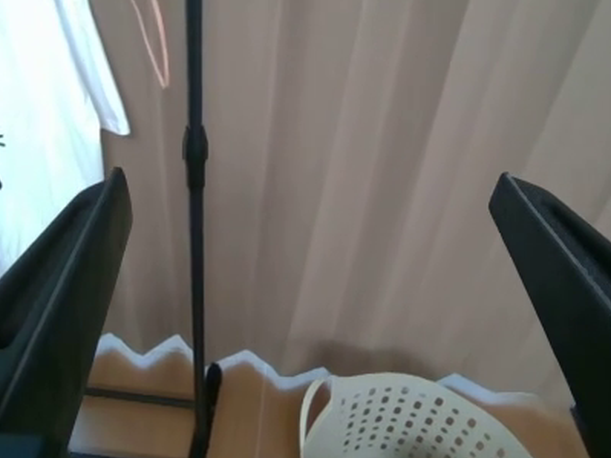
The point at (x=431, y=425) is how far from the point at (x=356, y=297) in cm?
29.6 cm
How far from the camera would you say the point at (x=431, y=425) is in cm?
104.0 cm
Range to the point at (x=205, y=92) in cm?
78.7 cm
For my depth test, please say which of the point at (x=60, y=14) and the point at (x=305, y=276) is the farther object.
the point at (x=305, y=276)
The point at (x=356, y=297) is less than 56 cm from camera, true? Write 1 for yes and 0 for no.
0
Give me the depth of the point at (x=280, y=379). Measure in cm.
128.8 cm
